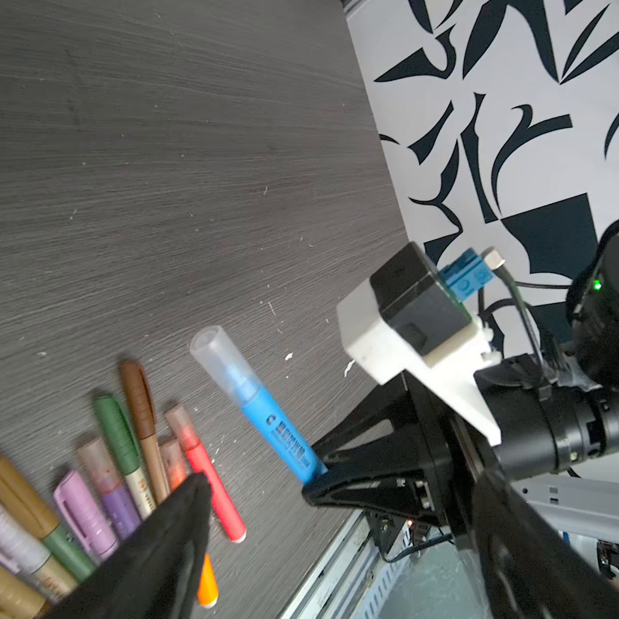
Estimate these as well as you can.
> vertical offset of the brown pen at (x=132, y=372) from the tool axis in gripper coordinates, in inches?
It's 3.3 in down.
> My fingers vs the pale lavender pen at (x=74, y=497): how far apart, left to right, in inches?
Approximately 7.0 in left.
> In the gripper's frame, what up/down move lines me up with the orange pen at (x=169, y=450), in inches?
Shift 5.7 in down.
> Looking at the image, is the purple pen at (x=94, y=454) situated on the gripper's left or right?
Confirmed: left.
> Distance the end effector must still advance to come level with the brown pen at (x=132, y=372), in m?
0.155 m ahead.
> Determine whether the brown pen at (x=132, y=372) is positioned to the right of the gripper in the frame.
No
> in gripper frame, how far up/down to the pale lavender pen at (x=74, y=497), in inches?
Move 5.2 in down.
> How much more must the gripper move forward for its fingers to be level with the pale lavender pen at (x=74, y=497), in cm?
9.0 cm more.
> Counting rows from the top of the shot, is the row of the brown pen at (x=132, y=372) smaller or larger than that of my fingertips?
The row number is smaller for the brown pen at (x=132, y=372).
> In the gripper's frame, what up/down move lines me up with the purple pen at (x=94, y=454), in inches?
It's 4.6 in down in the gripper's frame.
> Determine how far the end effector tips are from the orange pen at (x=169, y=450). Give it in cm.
24.2 cm, roughly.
